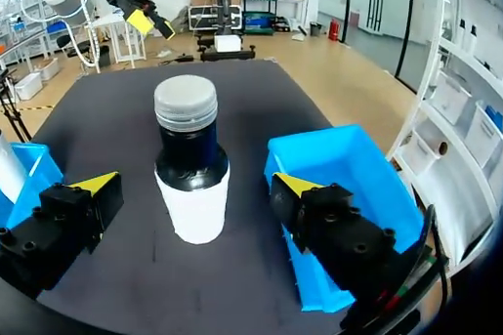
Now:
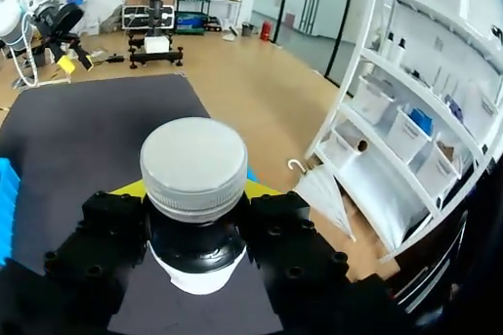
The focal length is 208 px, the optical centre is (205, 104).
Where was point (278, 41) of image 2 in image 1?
[347, 41]
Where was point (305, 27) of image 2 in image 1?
[372, 25]
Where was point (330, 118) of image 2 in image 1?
[411, 117]
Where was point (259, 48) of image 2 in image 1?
[328, 48]
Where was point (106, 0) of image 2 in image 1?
[170, 3]
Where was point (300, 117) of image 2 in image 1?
[376, 120]
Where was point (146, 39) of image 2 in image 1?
[217, 38]
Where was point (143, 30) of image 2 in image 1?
[211, 31]
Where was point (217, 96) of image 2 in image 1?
hidden
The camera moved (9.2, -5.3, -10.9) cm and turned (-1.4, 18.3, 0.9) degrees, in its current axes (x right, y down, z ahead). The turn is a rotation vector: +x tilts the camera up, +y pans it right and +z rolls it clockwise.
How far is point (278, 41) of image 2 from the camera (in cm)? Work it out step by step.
Match in image 1: (347, 41)
Lens distortion: too large to triangulate
Estimated depth ≈ 409.4 cm
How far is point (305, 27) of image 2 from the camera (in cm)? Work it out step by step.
Match in image 1: (372, 25)
Lens distortion: too large to triangulate
Estimated depth ≈ 339.6 cm
